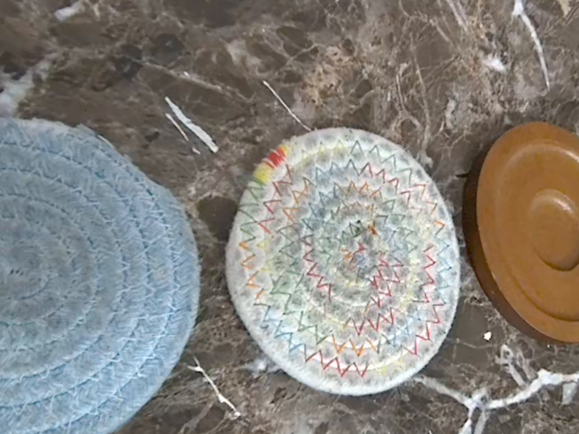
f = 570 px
depth from camera for the point at (366,132)
Answer in meters. Reply in plain English. Close to 0.26 m.
The point at (400,184) vs the point at (147,189): is the first one farther from the camera? Yes
Which has the lower depth value, the point at (258,179) or the point at (512,128)? Reply in plain English. Pretty sure it's the point at (258,179).
Check if the point at (275,62) is closer to camera than the point at (239,257). No
Report the point-to-point distance between the point at (400,184) and the point at (275,62). Answer in meters. Reply in plain English. About 0.07 m, straight-line.
Give me the direct distance from the point at (147,189) to the point at (366,132). Answer in meters. Reply in plain English. About 0.10 m, straight-line.
